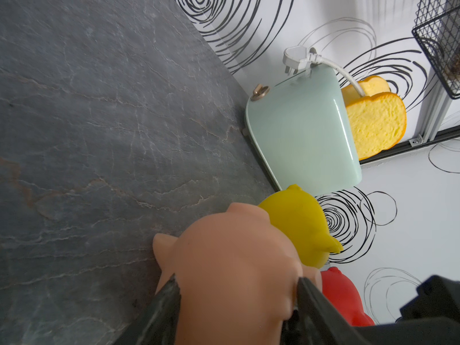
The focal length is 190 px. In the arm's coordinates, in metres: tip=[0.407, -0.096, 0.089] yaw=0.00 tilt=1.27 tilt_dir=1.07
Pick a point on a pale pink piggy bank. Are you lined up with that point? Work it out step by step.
Pale pink piggy bank: at (237, 267)
Going straight down, the gripper lands at: (237, 283)
Offset right in the image ~ -0.001 m
Offset up in the image ~ 0.006 m
Image right, in the arm's axes = (cos(yaw), sin(yaw)) = (cos(0.00), sin(0.00)) = (1.000, 0.000)
Image up, in the arm's axes = (-sin(yaw), cos(yaw)) = (0.000, 1.000)
Move = offset right * image right + offset up * image up = -0.001 * (1.000, 0.000) + 0.006 * (0.000, 1.000) = (-0.001, 0.006) m
New position = tip + move = (0.407, -0.096) + (-0.001, 0.006) = (0.406, -0.090) m
Distance to move = sqrt((-0.001)**2 + 0.006**2) = 0.006 m
Lined up (within 0.02 m)? 0.006 < 0.02, so yes
